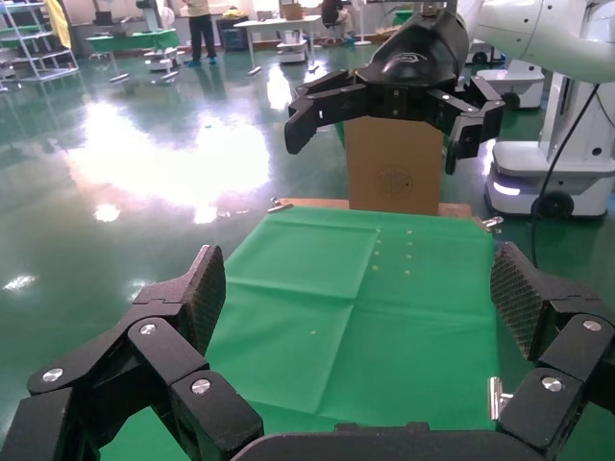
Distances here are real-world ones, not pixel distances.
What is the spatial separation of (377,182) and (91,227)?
174.0 cm

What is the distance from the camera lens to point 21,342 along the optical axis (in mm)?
1762

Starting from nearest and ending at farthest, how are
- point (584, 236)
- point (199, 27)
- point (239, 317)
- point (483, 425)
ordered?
point (483, 425) → point (239, 317) → point (584, 236) → point (199, 27)

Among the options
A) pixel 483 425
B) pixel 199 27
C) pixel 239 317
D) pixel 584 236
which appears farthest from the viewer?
pixel 199 27

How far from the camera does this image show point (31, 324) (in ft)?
6.079

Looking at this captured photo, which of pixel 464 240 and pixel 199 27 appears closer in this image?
pixel 464 240

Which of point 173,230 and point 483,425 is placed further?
point 173,230

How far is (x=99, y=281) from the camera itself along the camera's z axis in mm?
2076

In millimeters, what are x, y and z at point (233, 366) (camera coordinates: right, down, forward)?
(-122, 224, 693)

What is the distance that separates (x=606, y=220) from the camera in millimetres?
2024

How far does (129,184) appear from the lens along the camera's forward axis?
2934mm

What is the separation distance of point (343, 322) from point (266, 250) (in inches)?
11.42

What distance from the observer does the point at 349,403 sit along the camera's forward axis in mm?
622

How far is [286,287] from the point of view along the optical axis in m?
0.856

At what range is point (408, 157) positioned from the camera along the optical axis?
1636 mm

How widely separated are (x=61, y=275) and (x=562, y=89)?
2.515 m

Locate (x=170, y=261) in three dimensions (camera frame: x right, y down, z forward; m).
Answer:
(-0.697, 0.160, 2.179)

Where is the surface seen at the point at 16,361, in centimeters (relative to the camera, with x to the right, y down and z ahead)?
(-113.4, 51.4, 168.0)

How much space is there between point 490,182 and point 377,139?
3.014 feet

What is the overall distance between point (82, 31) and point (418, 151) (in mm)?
6075

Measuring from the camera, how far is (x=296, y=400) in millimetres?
632

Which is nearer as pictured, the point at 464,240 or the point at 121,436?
the point at 121,436

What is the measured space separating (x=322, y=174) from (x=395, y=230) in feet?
6.343
